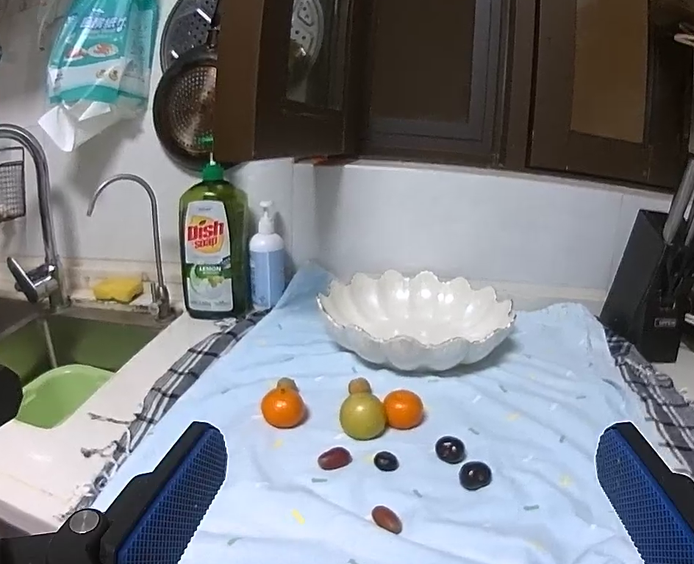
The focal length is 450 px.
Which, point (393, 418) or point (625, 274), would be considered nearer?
point (393, 418)

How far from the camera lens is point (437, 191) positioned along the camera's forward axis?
74.8 cm

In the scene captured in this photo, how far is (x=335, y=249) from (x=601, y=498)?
59.0 cm

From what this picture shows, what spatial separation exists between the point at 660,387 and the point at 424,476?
0.39m

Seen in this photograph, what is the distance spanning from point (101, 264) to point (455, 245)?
2.383 feet

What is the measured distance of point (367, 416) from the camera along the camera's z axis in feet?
1.45

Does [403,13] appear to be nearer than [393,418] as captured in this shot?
No

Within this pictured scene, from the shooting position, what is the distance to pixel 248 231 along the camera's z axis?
0.79 m

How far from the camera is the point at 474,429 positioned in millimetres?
455

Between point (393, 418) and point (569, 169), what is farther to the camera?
point (569, 169)

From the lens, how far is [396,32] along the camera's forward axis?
31.99 inches

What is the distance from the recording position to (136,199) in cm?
82.4

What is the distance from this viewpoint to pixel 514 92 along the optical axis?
29.06 inches

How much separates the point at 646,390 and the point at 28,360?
42.70 inches

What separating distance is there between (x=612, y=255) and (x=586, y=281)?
71 mm

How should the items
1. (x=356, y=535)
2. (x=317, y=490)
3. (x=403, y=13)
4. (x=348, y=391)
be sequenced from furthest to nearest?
(x=403, y=13) → (x=348, y=391) → (x=317, y=490) → (x=356, y=535)

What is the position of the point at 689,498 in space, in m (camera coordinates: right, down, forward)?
(0.066, 0.044, 0.063)

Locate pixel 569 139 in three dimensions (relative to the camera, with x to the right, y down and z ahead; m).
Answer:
(0.409, -0.272, 0.746)

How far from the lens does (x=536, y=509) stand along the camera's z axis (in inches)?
13.19

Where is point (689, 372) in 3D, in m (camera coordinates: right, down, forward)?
(0.530, 0.143, 0.552)

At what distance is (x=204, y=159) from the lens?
745 millimetres

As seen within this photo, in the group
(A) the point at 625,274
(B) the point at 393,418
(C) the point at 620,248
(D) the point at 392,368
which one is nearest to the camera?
(B) the point at 393,418

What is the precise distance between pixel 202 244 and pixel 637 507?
0.70 m
